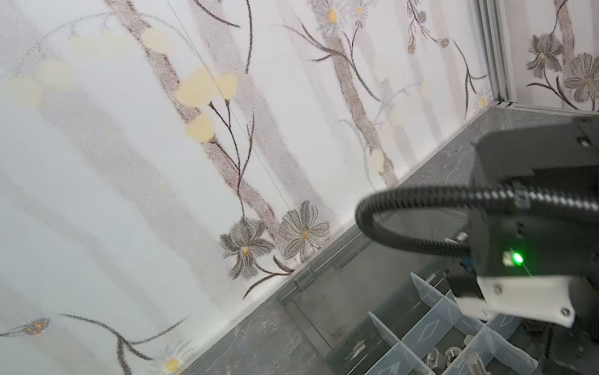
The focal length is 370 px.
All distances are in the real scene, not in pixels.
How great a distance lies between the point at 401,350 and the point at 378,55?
528 millimetres

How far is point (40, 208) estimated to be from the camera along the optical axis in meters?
0.55

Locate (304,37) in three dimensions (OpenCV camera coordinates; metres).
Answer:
(0.016, -0.239, 0.650)

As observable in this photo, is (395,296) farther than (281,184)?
No

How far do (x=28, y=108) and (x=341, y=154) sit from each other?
0.44m

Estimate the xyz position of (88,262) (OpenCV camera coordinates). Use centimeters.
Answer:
(-27.6, 9.7, 58.6)

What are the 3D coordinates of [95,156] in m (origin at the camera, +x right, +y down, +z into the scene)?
(-0.255, -0.036, 0.566)

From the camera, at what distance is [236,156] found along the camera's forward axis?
0.64m

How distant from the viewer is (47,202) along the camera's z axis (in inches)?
21.83

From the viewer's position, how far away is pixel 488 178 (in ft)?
0.44

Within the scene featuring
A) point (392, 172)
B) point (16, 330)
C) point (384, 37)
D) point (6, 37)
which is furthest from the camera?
point (392, 172)

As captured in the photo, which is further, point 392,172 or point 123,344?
point 392,172

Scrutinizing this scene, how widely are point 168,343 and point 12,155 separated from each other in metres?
0.32

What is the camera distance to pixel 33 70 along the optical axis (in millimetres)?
521

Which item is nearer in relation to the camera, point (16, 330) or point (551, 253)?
point (551, 253)

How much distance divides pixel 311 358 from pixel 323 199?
0.29m

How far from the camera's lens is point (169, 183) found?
0.61 meters

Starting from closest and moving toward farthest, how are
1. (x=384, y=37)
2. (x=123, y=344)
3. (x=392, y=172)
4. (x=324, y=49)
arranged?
(x=123, y=344)
(x=324, y=49)
(x=384, y=37)
(x=392, y=172)

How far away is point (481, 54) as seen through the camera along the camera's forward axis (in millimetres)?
834

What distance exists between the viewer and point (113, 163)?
57.5cm

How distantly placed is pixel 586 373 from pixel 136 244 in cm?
58.2

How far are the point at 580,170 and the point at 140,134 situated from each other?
563 millimetres

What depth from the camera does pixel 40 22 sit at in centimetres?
51.3
